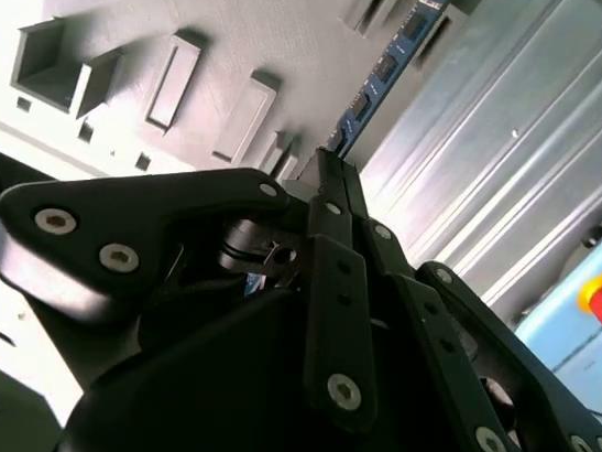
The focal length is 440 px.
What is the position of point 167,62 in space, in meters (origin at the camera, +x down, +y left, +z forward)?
(-0.090, 0.073, 0.236)

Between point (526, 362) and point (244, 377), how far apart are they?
0.072 metres

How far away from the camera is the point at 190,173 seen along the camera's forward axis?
10.6 centimetres

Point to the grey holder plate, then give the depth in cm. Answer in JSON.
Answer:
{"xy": [226, 17], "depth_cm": 23.4}

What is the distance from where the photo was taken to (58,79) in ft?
0.786

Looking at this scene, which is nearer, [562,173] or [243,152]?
[243,152]

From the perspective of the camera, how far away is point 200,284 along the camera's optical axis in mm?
106

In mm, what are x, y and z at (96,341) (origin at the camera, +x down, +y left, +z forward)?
(19, 34, 72)

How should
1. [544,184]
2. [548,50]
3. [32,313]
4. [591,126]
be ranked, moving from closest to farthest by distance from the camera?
[32,313] → [548,50] → [591,126] → [544,184]

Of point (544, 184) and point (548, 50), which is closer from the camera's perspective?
point (548, 50)

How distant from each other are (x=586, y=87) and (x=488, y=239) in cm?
11.7

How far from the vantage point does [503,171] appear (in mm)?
289

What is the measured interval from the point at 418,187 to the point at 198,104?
154mm

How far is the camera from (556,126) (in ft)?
0.894

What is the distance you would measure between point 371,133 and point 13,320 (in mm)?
229

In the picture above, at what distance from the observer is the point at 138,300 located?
0.072m

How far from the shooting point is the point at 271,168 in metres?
0.258

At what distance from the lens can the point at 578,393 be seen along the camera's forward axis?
353 millimetres
